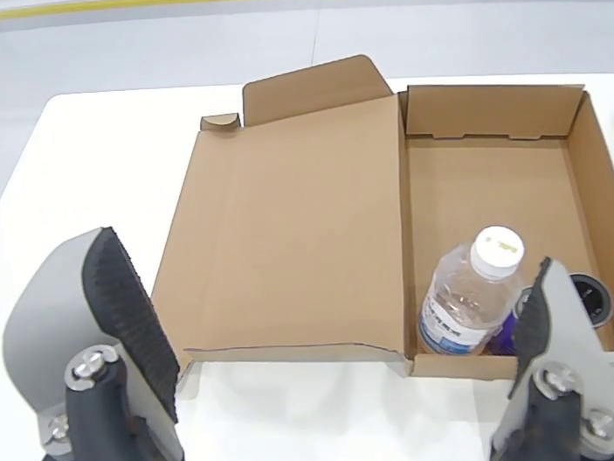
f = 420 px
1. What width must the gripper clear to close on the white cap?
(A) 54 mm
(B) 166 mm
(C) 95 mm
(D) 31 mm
(D) 31 mm
